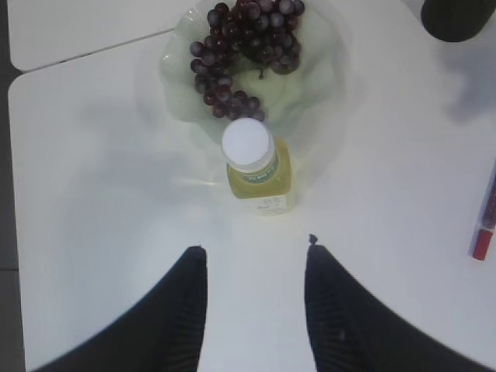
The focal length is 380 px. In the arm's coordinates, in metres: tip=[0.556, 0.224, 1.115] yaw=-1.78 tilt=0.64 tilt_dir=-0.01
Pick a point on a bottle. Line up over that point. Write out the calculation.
Bottle: pixel (255, 167)
Where the gripper would land: (294, 273)
Gap right in the picture ≈ -0.022 m
Gap up in the picture ≈ 0.079 m
Picture right, in the arm's axes = (cos(yaw), sin(yaw)) = (cos(-1.78), sin(-1.78)) = (-0.208, -0.978)
Picture up, in the arm's axes = (-sin(yaw), cos(yaw)) = (0.978, -0.208)
Move = gap right · picture right + gap up · picture up = -0.022 · (-0.208, -0.978) + 0.079 · (0.978, -0.208) = (0.082, 0.005) m
Goal = tip + move = (0.556, 0.224) + (0.082, 0.005) = (0.638, 0.229) m
Length of the move = √(0.082² + 0.005²) = 0.082 m
Lined up before moving (within 0.02 m)? 0.082 ≥ 0.02, so no
